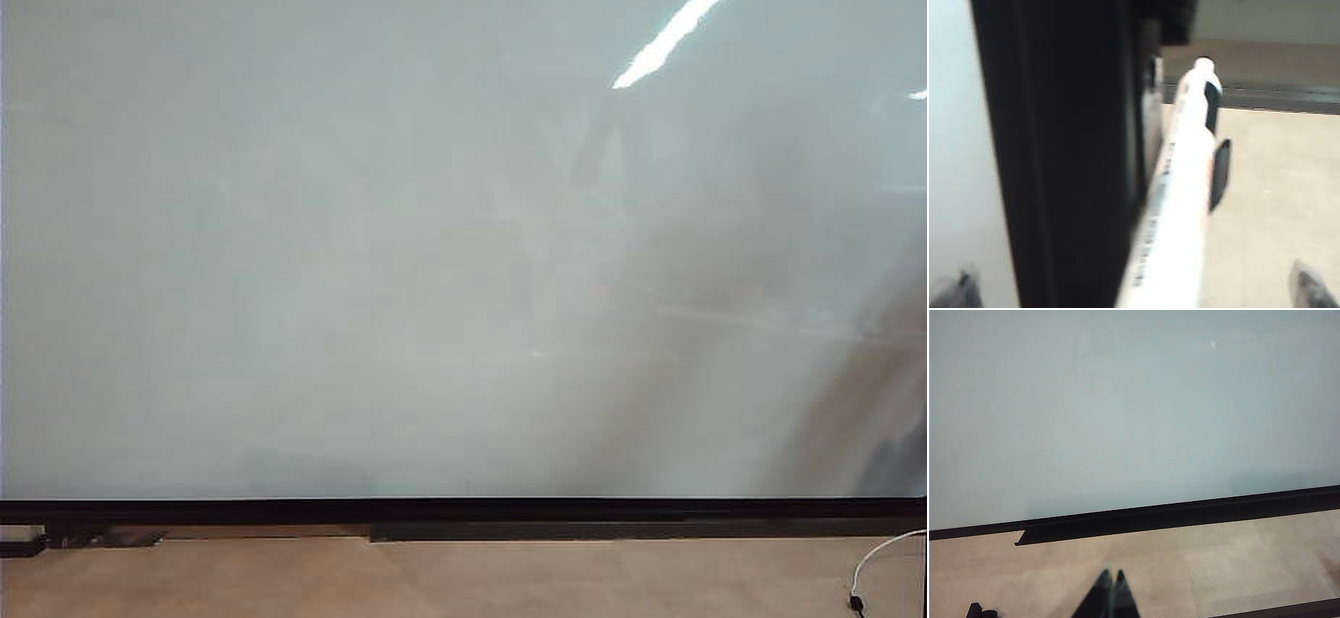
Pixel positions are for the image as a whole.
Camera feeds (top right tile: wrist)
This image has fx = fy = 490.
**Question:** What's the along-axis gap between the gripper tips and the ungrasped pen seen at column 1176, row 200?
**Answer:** Around 19 mm forward.

